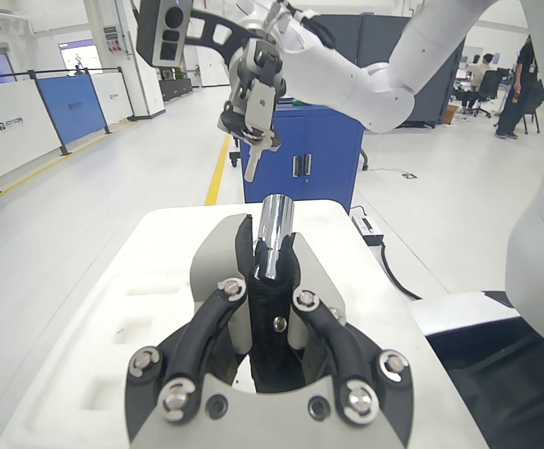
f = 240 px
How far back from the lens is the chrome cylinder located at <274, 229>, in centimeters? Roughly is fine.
12

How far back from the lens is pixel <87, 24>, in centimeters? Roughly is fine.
462

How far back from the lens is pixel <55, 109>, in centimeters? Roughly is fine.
344

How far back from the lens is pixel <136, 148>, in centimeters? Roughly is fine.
368

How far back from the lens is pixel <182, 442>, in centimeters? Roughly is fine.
5

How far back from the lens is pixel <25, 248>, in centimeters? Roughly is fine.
160

